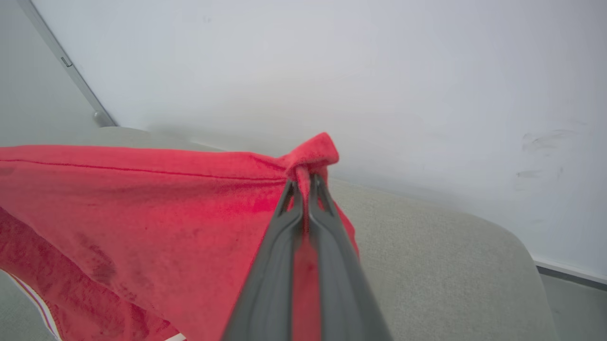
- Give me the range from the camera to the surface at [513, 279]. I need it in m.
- roughly 0.358 m
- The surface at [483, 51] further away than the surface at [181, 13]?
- no
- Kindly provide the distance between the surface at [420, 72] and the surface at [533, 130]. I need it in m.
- roughly 0.248 m
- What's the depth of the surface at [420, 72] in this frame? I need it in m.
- roughly 0.435 m
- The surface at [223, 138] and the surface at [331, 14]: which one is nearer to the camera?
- the surface at [331, 14]
